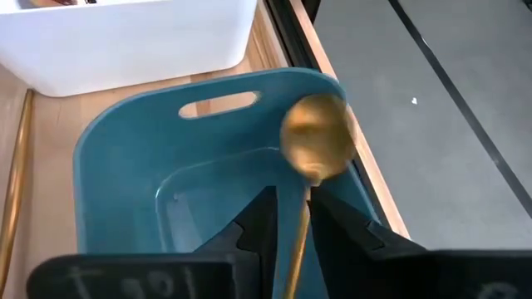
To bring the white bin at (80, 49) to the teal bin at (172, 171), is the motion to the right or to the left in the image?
right

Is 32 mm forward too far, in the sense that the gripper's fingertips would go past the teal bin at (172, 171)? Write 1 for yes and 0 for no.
0

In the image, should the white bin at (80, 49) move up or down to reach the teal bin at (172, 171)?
down

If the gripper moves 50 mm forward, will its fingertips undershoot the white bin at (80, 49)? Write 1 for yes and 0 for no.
1

